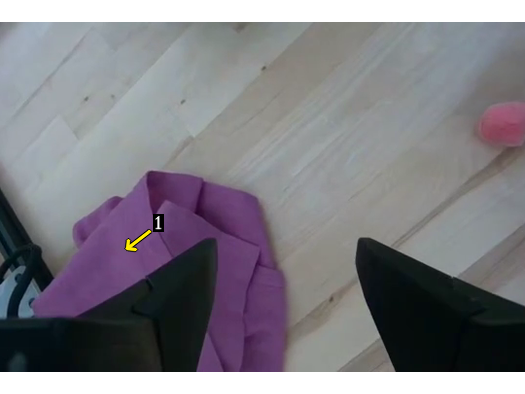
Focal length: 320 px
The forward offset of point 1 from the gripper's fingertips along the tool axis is 105 millimetres.
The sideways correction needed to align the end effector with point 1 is 107 millimetres to the left.
